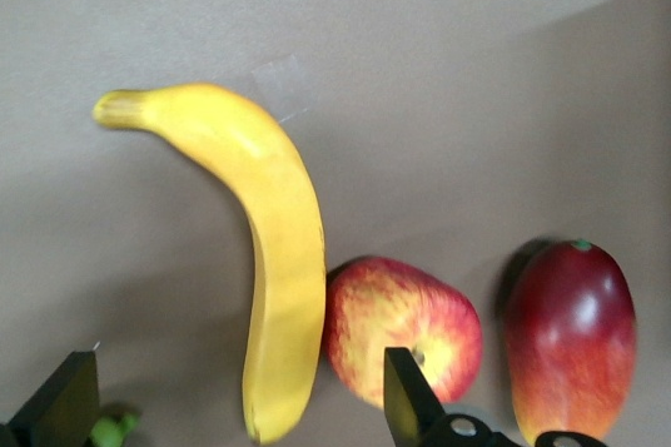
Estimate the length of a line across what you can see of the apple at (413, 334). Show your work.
True size ≈ 7.4 cm
Edges: (324, 328), (482, 339)
Apparent size = √((482 - 324)² + (339 - 328)²) = 158 px
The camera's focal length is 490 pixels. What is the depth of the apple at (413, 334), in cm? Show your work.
Depth = focal length × true size / apparent size = 490 × 7.4 / 158 = 22.9 cm
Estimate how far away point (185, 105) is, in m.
0.224
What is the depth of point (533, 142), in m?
0.286
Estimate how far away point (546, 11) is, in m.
0.278
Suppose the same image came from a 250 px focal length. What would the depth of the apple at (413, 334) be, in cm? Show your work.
Depth = focal length × true size / apparent size = 250 × 7.4 / 158 = 11.7 cm
